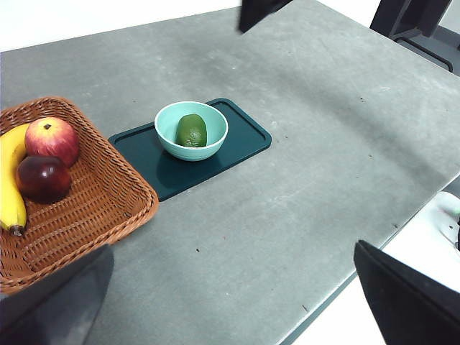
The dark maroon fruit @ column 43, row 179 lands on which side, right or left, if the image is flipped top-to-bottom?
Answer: Left
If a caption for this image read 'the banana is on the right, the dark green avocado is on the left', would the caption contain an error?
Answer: Yes
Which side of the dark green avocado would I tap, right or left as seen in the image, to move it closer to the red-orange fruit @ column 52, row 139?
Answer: Right
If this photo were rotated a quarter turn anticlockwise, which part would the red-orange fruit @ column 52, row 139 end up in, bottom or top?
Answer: Bottom
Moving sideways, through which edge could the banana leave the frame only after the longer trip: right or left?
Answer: Right
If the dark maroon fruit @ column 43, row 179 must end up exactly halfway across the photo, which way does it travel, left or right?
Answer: Right
